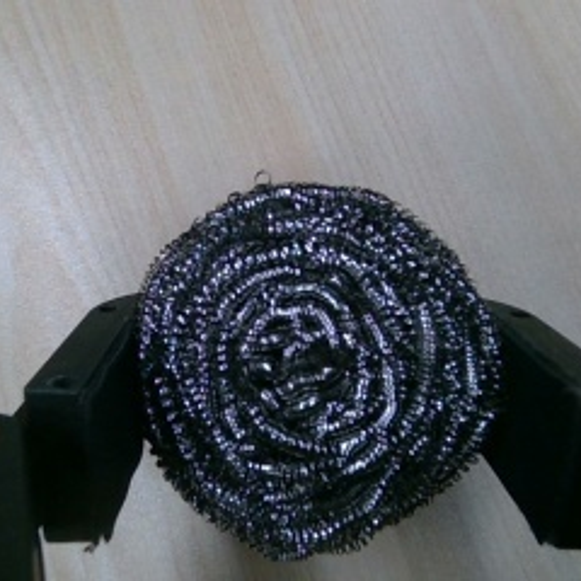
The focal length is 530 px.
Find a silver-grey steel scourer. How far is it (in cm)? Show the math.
Pixel: (320, 361)
Opposite edges: (165, 471), (454, 254)
Span in the image = √((454 - 165)² + (471 - 254)²) = 361 px
True span ≈ 5.3 cm
Distance from the camera = focal length × true span / span in the image = 530 × 5.3 / 361 = 7.8 cm
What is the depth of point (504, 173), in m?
0.118
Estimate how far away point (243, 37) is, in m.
0.125
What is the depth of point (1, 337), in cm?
11.9
